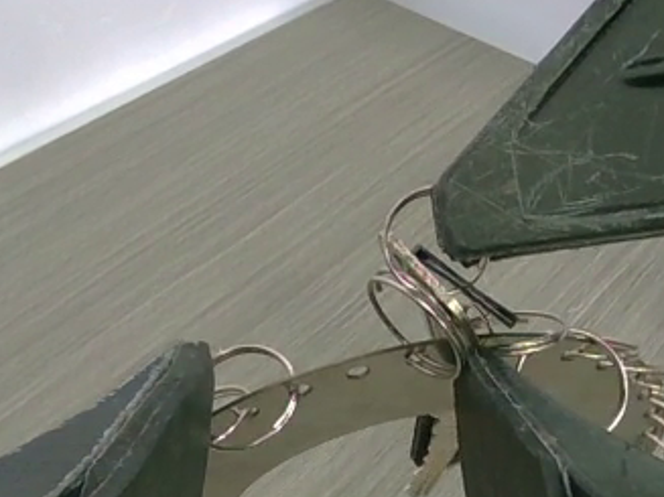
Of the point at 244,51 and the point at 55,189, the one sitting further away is the point at 244,51.
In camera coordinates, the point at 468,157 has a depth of 12.0 cm.
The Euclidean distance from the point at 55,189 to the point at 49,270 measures 8.8 cm.
